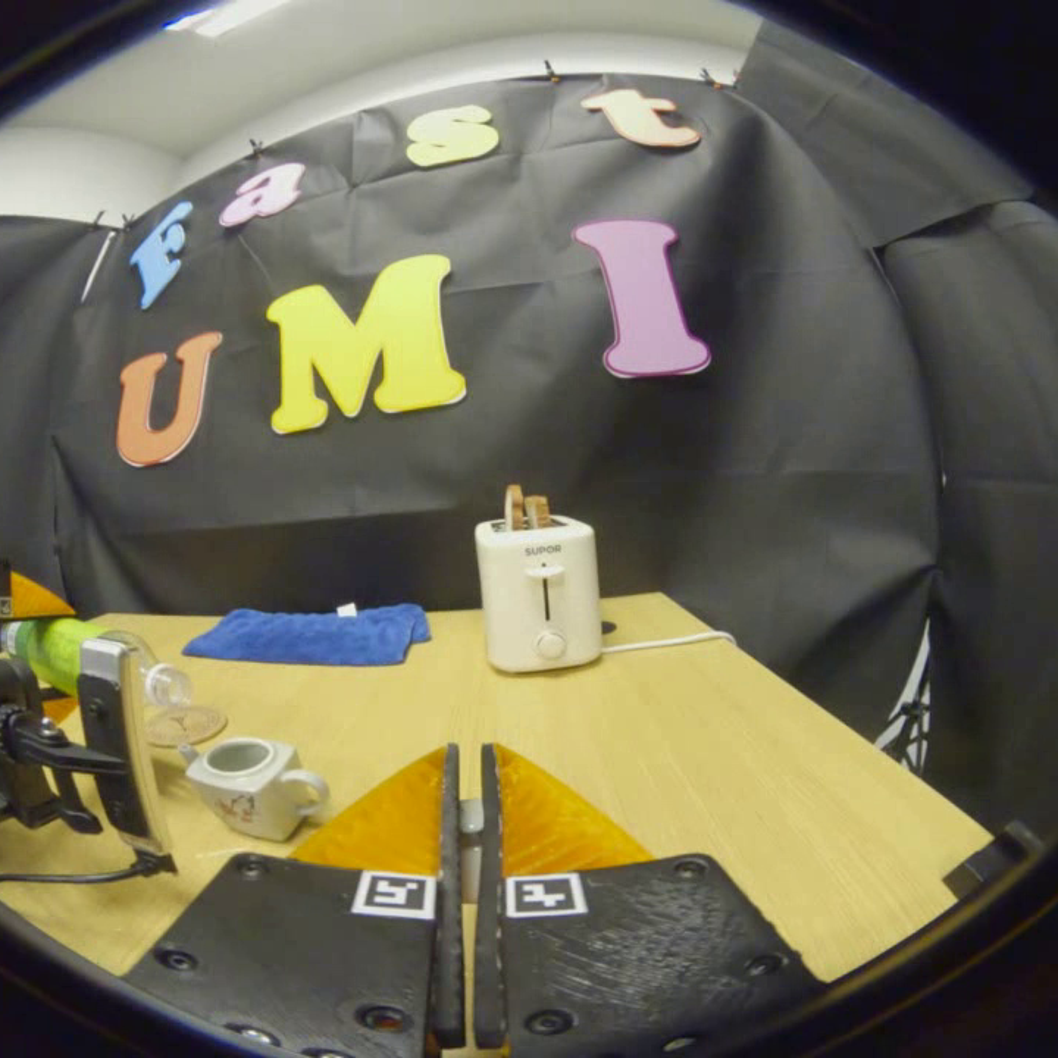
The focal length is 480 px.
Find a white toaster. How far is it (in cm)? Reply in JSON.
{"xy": [540, 595], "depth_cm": 47.9}
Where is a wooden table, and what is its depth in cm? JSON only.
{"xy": [709, 764], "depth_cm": 27.8}
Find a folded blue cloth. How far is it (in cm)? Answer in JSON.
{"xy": [312, 637], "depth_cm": 65.1}
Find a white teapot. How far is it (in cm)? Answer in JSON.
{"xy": [246, 779], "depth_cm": 22.7}
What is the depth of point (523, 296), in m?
0.627
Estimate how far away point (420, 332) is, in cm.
68.8
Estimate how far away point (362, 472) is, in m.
0.759
